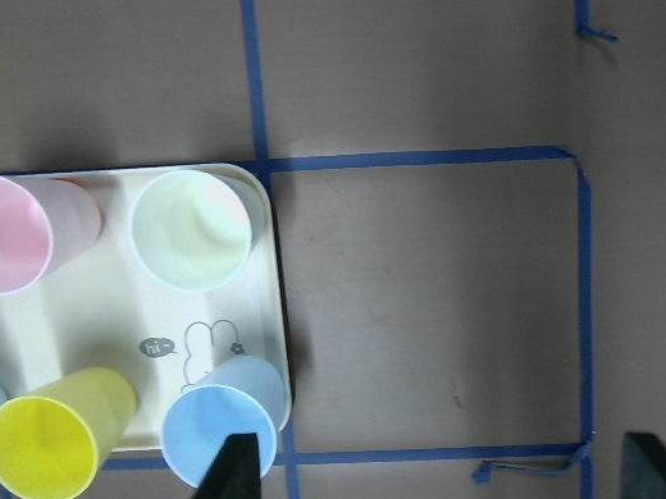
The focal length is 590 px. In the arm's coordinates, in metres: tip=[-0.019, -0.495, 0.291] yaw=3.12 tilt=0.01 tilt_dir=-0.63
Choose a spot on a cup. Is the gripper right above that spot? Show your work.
Cup: at (51, 436)
Going straight down, the gripper lands at: (422, 264)
Error right in the picture ~ -0.277 m
Error up in the picture ~ -0.118 m
Picture right, in the arm's axes = (cos(yaw), sin(yaw)) = (cos(3.12), sin(3.12)) = (-1.000, 0.022)
Picture up, in the arm's axes = (-sin(yaw), cos(yaw)) = (-0.022, -1.000)
Move = error right * picture right + error up * picture up = -0.277 * (-1.000, 0.022) + (-0.118) * (-0.022, -1.000) = (0.280, 0.112) m
Goal = tip + move = (-0.019, -0.495) + (0.280, 0.112) = (0.261, -0.383) m
Length of the move = sqrt(0.280**2 + 0.112**2) = 0.302 m
Lined up (within 0.02 m)? 0.302 >= 0.02, so no
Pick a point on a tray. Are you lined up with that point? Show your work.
Tray: at (96, 311)
Going straight down, the gripper lands at: (422, 264)
Error right in the picture ~ -0.254 m
Error up in the picture ~ -0.032 m
Picture right, in the arm's axes = (cos(yaw), sin(yaw)) = (cos(3.12), sin(3.12)) = (-1.000, 0.022)
Picture up, in the arm's axes = (-sin(yaw), cos(yaw)) = (-0.022, -1.000)
Move = error right * picture right + error up * picture up = -0.254 * (-1.000, 0.022) + (-0.032) * (-0.022, -1.000) = (0.255, 0.026) m
Goal = tip + move = (-0.019, -0.495) + (0.255, 0.026) = (0.236, -0.469) m
Length of the move = sqrt(0.255**2 + 0.026**2) = 0.256 m
Lined up (within 0.02 m)? 0.256 >= 0.02, so no
